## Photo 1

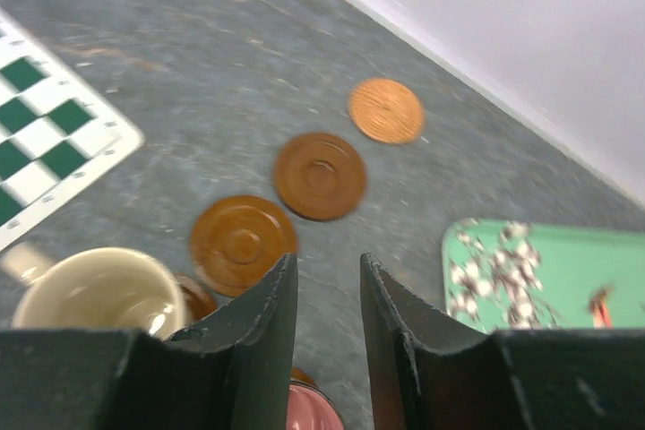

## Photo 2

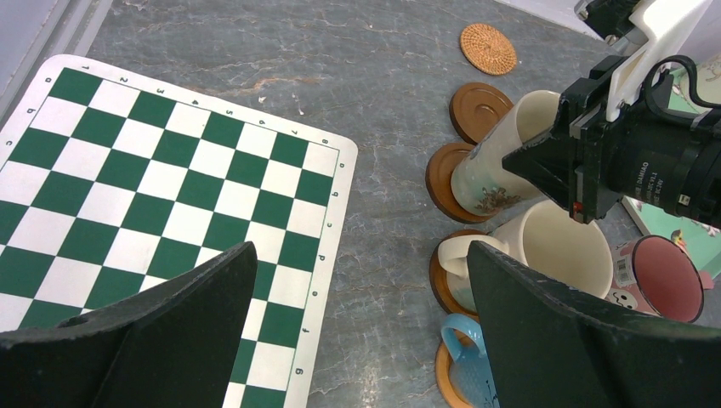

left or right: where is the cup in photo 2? right
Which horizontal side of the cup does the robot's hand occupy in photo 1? right
